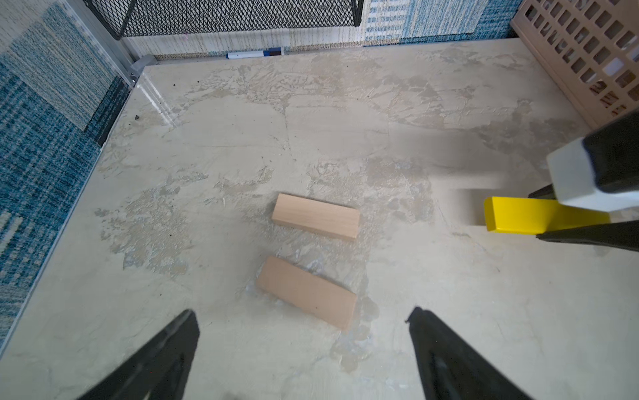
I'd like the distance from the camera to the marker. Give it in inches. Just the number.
15.7
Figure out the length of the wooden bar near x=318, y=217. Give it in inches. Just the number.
3.6
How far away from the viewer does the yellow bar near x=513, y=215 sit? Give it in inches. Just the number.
8.0
